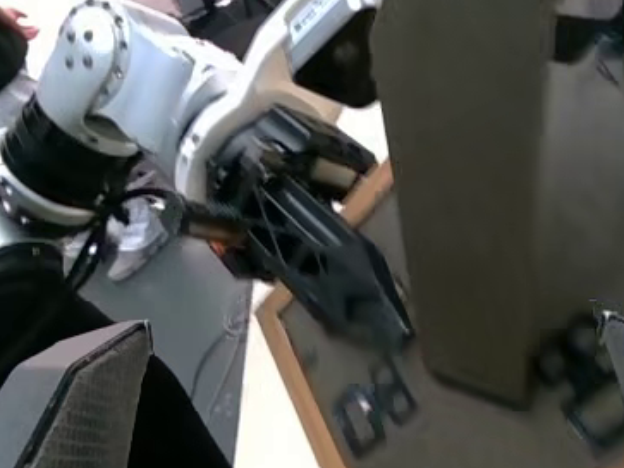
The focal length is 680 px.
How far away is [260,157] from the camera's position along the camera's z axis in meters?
0.237

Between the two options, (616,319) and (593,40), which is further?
(593,40)

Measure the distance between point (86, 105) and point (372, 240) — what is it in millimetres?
162

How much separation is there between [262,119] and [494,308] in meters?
0.122

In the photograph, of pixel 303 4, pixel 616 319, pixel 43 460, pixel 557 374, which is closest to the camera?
pixel 43 460

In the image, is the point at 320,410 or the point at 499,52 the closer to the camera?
the point at 499,52

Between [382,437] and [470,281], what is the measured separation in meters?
0.066

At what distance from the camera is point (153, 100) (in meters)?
0.287

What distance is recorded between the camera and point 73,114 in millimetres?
315

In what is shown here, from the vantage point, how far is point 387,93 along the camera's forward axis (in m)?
0.154

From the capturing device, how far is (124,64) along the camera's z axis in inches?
11.55

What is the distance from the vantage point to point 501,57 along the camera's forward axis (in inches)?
5.39

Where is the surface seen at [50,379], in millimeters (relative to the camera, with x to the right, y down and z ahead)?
(-29, 16, 74)

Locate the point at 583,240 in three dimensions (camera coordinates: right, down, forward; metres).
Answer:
(0.072, 0.002, 0.179)

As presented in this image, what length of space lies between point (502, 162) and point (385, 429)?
9.7cm

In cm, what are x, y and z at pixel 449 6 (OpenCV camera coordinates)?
(2.8, -4.6, 13.9)

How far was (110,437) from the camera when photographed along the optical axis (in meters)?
0.084

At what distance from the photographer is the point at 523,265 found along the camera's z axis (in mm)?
154

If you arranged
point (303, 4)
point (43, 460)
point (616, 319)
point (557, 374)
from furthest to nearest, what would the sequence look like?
point (303, 4), point (557, 374), point (616, 319), point (43, 460)

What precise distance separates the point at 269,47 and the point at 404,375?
125 millimetres

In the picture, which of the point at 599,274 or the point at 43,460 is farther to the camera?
the point at 599,274

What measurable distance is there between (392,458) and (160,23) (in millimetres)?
212

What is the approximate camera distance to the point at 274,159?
0.776ft
